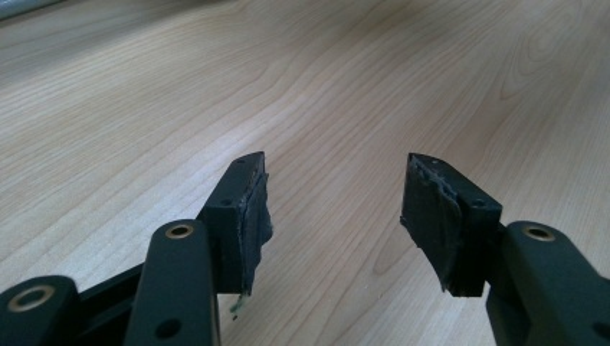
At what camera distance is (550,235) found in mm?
68

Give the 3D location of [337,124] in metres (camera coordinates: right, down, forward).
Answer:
(0.020, -0.030, 0.195)

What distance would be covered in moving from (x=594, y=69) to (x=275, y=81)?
0.32m

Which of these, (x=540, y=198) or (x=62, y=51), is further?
(x=540, y=198)

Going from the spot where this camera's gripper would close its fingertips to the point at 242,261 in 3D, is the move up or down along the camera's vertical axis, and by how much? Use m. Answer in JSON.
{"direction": "down", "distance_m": 0.020}

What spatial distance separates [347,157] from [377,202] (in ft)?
0.10

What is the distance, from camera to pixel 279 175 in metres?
0.17

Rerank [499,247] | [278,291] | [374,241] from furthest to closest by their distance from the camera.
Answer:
[374,241], [278,291], [499,247]

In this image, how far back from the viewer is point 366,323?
0.15 m

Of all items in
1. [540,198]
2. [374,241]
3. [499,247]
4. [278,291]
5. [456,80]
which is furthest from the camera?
[456,80]

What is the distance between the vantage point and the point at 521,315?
6.4 centimetres

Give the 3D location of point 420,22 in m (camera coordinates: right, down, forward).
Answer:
(0.099, -0.129, 0.266)

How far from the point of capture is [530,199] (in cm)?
20.9

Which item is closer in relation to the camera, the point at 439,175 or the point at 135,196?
the point at 439,175

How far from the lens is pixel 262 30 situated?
0.701ft

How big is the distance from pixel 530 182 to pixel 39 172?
0.29 meters

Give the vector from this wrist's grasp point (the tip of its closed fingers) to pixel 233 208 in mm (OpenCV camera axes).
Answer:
(-26, 6, -39)

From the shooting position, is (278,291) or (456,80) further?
(456,80)

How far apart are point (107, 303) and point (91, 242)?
85 millimetres

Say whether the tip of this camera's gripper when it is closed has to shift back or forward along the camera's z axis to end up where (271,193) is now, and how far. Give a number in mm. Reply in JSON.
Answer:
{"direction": "forward", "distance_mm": 52}

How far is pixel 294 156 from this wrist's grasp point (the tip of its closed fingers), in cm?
6.8

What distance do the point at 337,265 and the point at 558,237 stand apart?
0.10m

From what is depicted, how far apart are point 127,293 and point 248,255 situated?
0.091 feet

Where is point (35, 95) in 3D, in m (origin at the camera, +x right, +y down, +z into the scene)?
(-0.135, -0.039, 0.154)

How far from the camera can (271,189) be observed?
164 mm

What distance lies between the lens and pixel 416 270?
166 millimetres

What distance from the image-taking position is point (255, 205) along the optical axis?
0.289 feet
